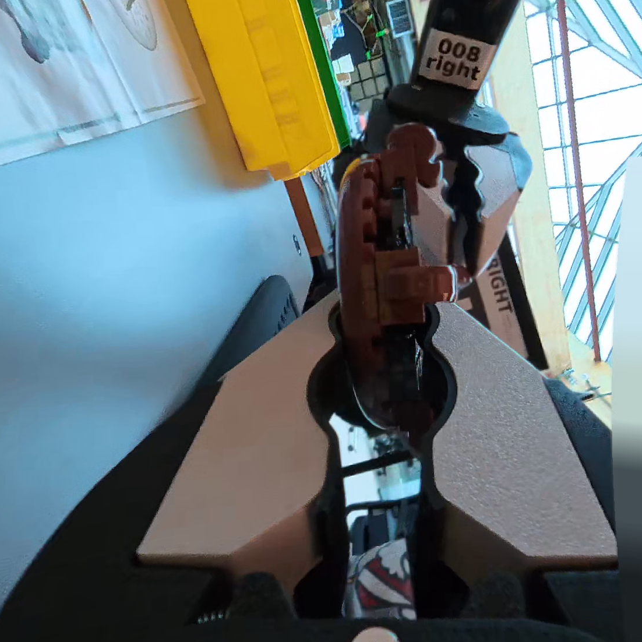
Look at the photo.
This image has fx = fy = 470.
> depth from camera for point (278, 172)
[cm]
About 55.3 cm.
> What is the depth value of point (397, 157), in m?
About 0.127 m.
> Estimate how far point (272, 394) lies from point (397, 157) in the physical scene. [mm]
About 74 mm.
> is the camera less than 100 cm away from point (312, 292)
Yes.
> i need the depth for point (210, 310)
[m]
About 0.340 m.
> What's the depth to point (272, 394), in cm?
About 9.4 cm.
